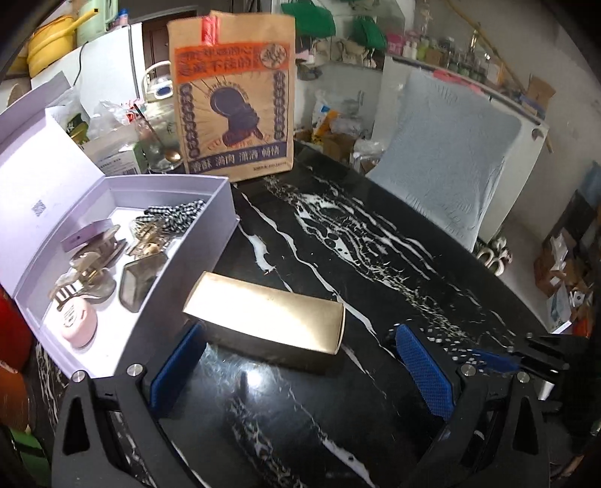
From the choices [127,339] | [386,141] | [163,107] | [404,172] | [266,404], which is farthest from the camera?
[386,141]

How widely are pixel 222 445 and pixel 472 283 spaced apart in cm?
28.6

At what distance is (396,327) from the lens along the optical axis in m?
0.178

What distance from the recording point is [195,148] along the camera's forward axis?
244 millimetres

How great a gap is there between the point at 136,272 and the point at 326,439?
0.197 metres

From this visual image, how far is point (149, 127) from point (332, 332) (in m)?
0.430

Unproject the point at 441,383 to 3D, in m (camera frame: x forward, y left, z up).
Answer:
(0.062, -0.051, -0.046)

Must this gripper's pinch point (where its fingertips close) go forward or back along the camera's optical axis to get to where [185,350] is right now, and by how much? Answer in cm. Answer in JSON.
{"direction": "back", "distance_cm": 4.6}

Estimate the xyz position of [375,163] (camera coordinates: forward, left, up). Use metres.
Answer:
(1.404, -0.511, 0.608)

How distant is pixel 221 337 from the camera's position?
14.8 centimetres

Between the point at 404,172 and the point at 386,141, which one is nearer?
the point at 404,172

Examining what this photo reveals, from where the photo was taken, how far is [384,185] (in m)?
0.750

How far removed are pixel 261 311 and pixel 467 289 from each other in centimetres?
21.8

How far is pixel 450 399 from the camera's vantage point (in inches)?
2.08

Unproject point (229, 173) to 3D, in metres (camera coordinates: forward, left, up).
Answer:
(0.290, 0.095, 0.109)

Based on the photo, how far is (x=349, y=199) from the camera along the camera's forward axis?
0.953 feet

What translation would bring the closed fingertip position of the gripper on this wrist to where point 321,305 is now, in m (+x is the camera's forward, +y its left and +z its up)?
(0.010, -0.014, 0.003)

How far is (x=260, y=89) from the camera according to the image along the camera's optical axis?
226mm

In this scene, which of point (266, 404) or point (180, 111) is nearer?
point (266, 404)

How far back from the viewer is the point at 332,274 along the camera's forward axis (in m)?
0.212

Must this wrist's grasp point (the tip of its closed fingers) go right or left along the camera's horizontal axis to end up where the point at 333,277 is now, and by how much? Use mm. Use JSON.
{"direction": "right", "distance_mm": 32}

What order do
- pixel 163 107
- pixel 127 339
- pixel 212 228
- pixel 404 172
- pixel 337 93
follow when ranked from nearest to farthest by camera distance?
pixel 127 339 → pixel 212 228 → pixel 163 107 → pixel 404 172 → pixel 337 93

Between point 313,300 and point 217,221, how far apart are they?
0.120 metres

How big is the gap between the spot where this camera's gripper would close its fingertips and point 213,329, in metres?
0.059

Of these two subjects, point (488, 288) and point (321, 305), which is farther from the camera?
point (488, 288)

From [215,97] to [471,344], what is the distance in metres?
0.378

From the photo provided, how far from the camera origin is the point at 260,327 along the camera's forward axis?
5.11 inches
